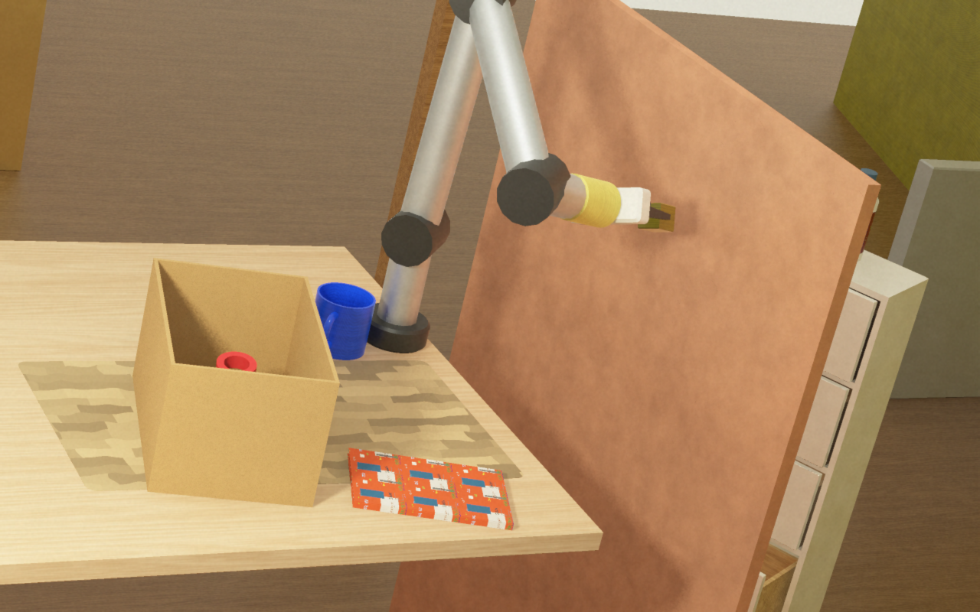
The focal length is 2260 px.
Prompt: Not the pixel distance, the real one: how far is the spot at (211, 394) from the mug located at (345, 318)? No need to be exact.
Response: Roughly 0.5 m

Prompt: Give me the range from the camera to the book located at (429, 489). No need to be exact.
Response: Roughly 2.8 m

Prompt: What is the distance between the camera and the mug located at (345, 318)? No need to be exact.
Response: Roughly 3.1 m

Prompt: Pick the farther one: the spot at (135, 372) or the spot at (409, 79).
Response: The spot at (409, 79)

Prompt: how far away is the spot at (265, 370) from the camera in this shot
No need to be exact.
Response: Roughly 3.0 m

